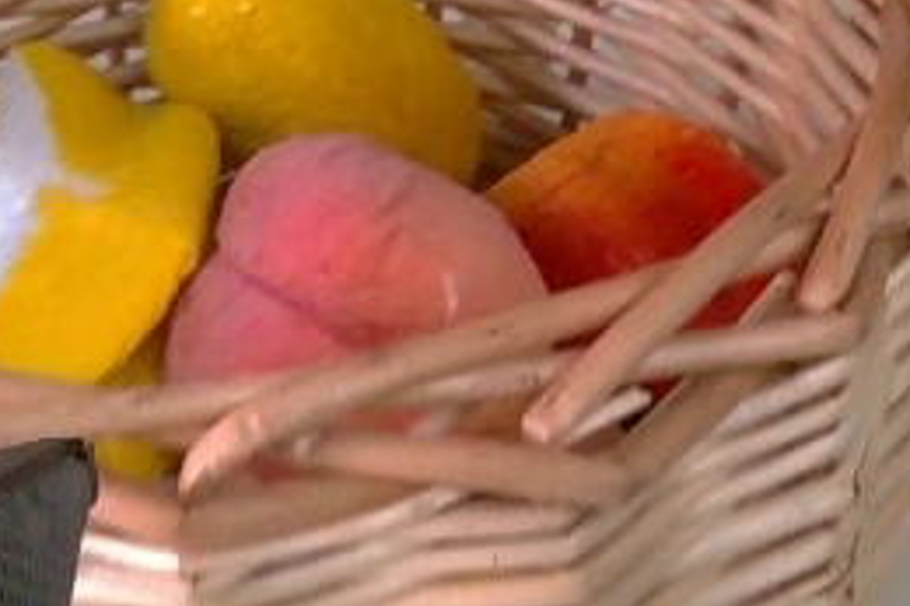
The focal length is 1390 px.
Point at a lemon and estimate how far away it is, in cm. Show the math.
Pixel: (278, 26)
Opposite edges: (147, 23), (457, 58)
Size in pixels = √((457 - 147)² + (58 - 23)²) = 312 px
Actual size ≈ 6.0 cm
Depth = focal length × actual size / size in pixels = 1390 × 6.0 / 312 = 26.7 cm
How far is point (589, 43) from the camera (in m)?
0.269
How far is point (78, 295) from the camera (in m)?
0.216
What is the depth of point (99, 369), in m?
0.214
